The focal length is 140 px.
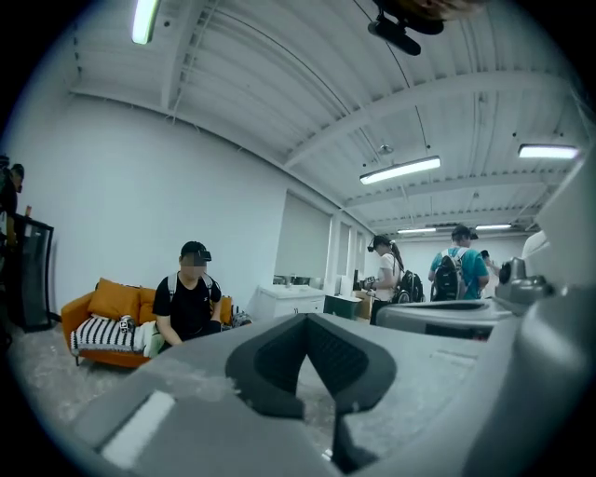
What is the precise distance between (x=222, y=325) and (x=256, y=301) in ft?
2.263

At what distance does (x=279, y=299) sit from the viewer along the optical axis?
1.564 meters

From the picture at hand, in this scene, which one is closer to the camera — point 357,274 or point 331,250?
point 331,250

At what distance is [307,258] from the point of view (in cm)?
267.2

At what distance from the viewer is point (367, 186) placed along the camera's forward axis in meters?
2.469

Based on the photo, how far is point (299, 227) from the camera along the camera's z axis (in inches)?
99.83

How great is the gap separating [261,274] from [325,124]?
213.0cm

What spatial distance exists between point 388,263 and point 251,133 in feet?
7.636

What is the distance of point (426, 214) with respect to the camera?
286.2 cm

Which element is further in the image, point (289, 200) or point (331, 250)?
point (331, 250)

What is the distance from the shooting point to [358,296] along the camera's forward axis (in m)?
3.150

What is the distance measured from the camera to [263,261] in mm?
1934

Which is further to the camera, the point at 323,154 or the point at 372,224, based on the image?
the point at 372,224

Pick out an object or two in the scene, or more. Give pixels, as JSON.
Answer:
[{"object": "orange sofa", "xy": [112, 306]}]

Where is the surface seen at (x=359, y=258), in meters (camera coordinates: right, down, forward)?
(1.741, 0.438, 3.959)

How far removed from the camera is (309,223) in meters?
2.727

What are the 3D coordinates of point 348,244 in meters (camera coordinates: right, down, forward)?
(1.291, 0.021, 3.685)

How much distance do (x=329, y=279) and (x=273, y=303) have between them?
5.676 feet
